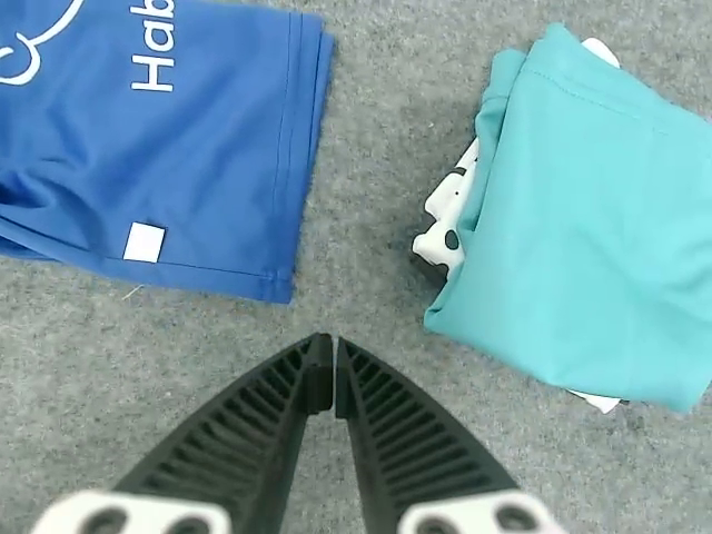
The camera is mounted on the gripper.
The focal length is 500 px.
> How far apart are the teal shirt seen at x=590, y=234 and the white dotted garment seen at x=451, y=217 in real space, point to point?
Around 0.069 m
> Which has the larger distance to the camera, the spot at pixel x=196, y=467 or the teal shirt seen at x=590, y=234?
The teal shirt seen at x=590, y=234
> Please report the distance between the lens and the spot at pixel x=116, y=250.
Around 0.240 m
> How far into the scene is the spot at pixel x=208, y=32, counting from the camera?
Around 0.254 m
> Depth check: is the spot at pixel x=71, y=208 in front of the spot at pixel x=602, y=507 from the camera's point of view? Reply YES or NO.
YES
